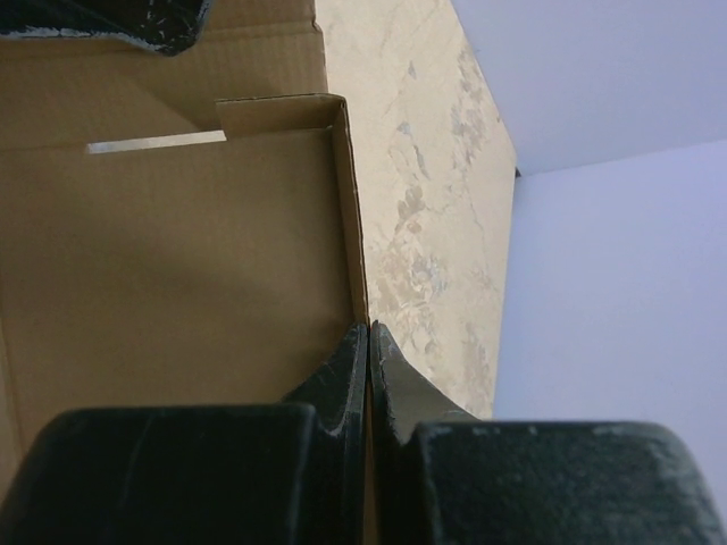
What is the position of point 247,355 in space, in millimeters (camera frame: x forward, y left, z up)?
(169, 48, -29)

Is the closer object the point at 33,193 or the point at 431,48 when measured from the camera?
the point at 33,193

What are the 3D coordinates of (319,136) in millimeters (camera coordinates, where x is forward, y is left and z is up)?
(164, 19, 52)

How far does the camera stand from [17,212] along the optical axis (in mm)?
162

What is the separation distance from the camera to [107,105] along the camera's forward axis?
0.157m

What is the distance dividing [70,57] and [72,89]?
0.010m

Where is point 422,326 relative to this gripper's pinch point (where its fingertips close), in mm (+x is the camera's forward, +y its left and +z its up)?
(289, -50, -28)

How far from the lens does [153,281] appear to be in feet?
0.544

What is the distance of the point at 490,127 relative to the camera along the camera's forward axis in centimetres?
65.6

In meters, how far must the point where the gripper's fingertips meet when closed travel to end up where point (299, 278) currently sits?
0.037

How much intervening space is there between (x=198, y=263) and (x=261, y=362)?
0.044 meters

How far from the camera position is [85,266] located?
0.165 m

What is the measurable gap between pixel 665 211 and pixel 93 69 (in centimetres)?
72.5

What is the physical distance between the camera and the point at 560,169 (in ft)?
2.566

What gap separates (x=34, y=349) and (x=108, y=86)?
10.1 cm

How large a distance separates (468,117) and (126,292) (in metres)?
0.519

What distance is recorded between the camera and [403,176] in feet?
1.402

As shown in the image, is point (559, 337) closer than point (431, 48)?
No

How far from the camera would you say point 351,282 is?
0.166 metres

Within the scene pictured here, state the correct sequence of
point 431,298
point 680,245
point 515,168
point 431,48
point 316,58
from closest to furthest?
point 316,58
point 431,298
point 431,48
point 680,245
point 515,168

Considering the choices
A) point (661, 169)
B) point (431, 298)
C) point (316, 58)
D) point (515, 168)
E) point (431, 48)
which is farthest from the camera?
point (515, 168)

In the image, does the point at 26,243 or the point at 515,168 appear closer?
the point at 26,243

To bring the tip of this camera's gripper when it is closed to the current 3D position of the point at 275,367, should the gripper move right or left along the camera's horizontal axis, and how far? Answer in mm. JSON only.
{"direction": "left", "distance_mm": 35}

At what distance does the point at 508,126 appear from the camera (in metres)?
0.723

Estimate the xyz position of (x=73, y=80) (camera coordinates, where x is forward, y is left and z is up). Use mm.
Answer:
(154, 104, 69)

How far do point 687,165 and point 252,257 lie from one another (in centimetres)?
73.9

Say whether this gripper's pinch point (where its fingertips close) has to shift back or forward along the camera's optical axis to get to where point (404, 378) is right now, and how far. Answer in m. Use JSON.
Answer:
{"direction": "back", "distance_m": 0.054}
